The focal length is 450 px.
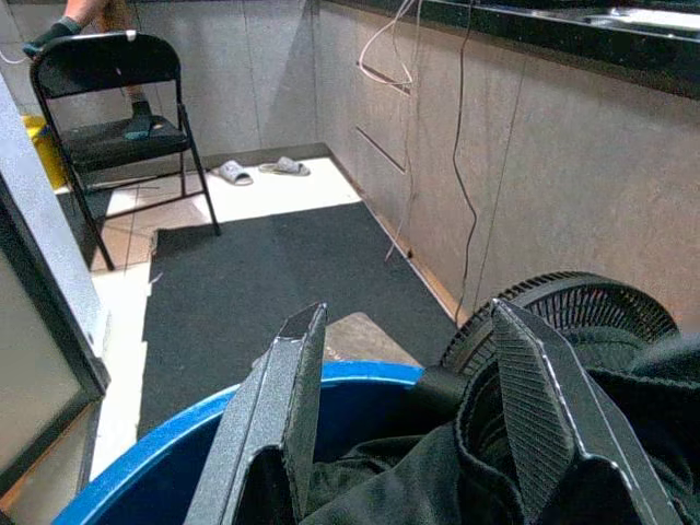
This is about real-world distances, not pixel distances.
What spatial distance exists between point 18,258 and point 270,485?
3.223 feet

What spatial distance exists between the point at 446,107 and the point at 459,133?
0.086 metres

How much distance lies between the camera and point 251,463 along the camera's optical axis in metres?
0.065

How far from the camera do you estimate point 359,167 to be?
67.38 inches

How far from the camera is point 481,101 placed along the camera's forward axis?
963 mm

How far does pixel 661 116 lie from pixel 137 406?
1.110m

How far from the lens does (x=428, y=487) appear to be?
0.180m

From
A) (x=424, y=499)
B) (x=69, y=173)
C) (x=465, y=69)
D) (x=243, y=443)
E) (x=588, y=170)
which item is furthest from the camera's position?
(x=69, y=173)

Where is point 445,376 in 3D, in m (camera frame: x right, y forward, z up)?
(0.049, 0.233, -0.060)

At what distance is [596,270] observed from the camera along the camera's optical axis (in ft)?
2.408

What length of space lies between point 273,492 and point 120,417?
107.9cm

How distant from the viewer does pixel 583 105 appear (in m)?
0.714

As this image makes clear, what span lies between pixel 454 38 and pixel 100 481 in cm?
108.2

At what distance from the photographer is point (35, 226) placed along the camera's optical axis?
34.95 inches

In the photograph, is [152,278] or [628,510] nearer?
[628,510]

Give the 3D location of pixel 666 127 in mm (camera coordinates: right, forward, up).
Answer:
(415, 587, 179)

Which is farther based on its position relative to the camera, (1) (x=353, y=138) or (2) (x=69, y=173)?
(1) (x=353, y=138)

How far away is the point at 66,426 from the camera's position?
3.107 ft

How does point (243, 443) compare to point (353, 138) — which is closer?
point (243, 443)

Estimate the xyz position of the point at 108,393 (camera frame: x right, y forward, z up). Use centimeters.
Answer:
(-56.1, 102.6, -30.1)

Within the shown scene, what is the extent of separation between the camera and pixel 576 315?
1.564ft

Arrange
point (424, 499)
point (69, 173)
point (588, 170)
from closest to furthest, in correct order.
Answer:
point (424, 499)
point (588, 170)
point (69, 173)
